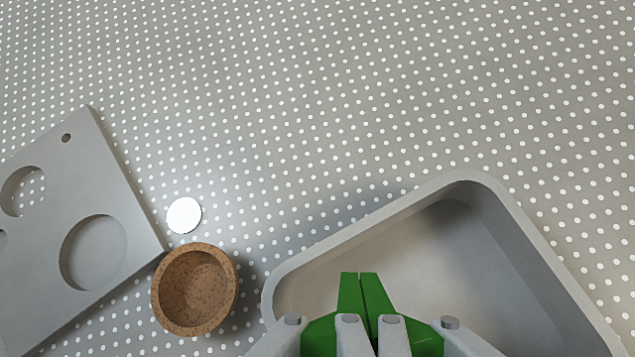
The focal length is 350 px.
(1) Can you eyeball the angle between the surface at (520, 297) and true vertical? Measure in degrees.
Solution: 90
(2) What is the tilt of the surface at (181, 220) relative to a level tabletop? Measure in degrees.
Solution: 0
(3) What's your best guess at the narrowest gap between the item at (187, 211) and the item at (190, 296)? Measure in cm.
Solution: 1.5
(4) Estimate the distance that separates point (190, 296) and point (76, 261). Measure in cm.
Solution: 8.5
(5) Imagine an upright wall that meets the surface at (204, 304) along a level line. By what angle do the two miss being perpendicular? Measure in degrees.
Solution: 0
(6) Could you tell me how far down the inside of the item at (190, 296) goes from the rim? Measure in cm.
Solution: 1.6
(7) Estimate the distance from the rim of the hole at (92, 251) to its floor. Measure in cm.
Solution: 0.7
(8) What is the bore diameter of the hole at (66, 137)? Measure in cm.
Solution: 0.7
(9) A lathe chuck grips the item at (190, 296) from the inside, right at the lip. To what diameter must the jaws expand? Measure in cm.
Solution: 4.1
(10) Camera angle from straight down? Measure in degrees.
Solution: 19
